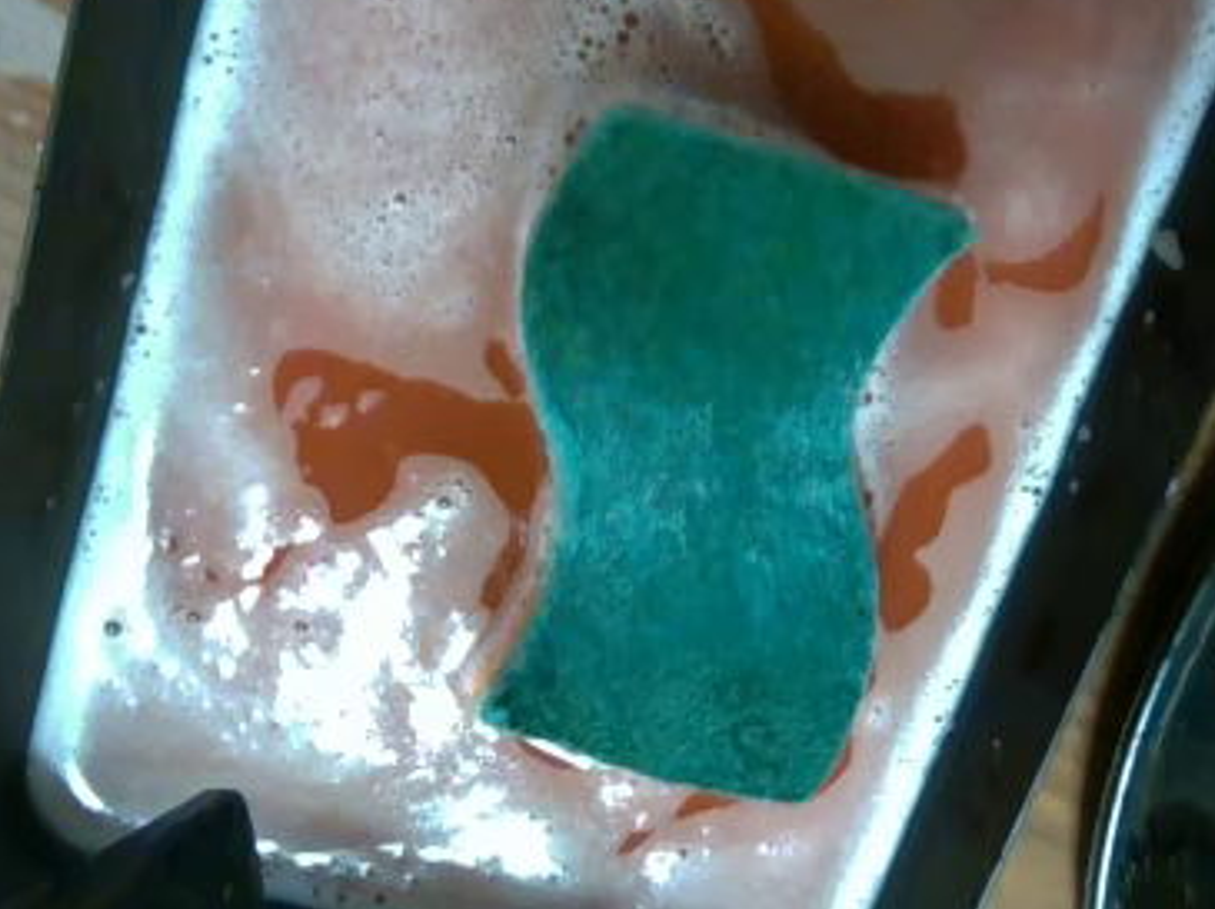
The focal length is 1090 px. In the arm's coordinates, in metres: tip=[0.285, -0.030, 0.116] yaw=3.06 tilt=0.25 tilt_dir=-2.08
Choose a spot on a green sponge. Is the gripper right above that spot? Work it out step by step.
Green sponge: pixel (704, 471)
Spot straight below the gripper: (631, 548)
Error right in the image ≈ 0.012 m
Error up in the image ≈ 0.013 m
Image right, in the arm's axes = (cos(yaw), sin(yaw)) = (cos(3.06), sin(3.06)) = (-0.997, 0.082)
Image up, in the arm's axes = (-sin(yaw), cos(yaw)) = (-0.082, -0.997)
Move = error right × image right + error up × image up = 0.012 × (-0.997, 0.082) + 0.013 × (-0.082, -0.997) = (-0.013, -0.012) m
New position = tip + move = (0.285, -0.030) + (-0.013, -0.012) = (0.272, -0.042) m
Length of the move = √((-0.013)² + (-0.012)²) = 0.018 m
Lined up (within 0.02 m)? 0.018 < 0.02, so yes
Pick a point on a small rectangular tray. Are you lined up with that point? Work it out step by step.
Small rectangular tray: pixel (14, 707)
Spot straight below the gripper: (631, 548)
Error right in the image ≈ -0.115 m
Error up in the image ≈ -0.037 m
Image right, in the arm's axes = (cos(yaw), sin(yaw)) = (cos(3.06), sin(3.06)) = (-0.997, 0.082)
Image up, in the arm's axes = (-sin(yaw), cos(yaw)) = (-0.082, -0.997)
Move = error right × image right + error up × image up = -0.115 × (-0.997, 0.082) + (-0.037) × (-0.082, -0.997) = (0.118, 0.027) m
New position = tip + move = (0.285, -0.030) + (0.118, 0.027) = (0.403, -0.003) m
Length of the move = √(0.118² + 0.027²) = 0.121 m
Lined up (within 0.02 m)? 0.121 ≥ 0.02, so no
